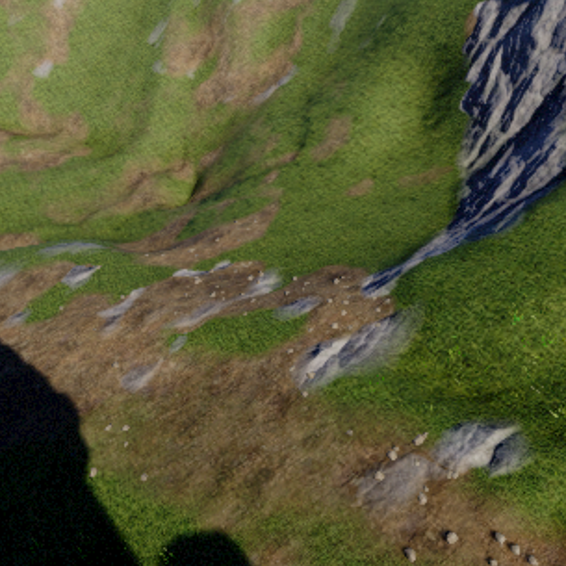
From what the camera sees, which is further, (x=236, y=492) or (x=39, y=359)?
(x=39, y=359)

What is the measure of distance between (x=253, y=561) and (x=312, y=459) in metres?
3.30

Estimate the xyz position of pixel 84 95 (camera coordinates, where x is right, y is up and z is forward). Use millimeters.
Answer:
(-18589, 17898, 56108)

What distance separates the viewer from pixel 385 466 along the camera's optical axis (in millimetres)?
17676

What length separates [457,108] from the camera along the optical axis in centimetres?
3636

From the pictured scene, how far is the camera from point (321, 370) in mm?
21780

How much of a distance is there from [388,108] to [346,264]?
15.6 m

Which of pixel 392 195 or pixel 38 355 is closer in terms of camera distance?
pixel 38 355

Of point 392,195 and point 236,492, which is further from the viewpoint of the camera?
point 392,195

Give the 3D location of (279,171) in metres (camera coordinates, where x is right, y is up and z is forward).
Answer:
(-0.17, 7.74, 40.15)

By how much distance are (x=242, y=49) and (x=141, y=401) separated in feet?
125

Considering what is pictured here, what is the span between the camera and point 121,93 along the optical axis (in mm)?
55141

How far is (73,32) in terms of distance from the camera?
58764 mm

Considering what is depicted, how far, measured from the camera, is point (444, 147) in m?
35.7

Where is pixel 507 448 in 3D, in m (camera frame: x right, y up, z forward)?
(6.30, -4.54, 16.65)

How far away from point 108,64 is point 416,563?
2145 inches

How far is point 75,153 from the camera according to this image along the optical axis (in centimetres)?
5279

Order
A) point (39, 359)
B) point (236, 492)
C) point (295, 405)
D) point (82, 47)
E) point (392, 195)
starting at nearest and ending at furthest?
point (236, 492)
point (295, 405)
point (39, 359)
point (392, 195)
point (82, 47)

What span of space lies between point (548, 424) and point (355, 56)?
3551 cm

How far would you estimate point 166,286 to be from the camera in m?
30.7

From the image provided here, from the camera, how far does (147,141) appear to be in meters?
51.1

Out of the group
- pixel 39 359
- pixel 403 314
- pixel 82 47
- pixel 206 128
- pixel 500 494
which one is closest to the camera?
pixel 500 494

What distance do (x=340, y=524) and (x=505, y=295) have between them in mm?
9637
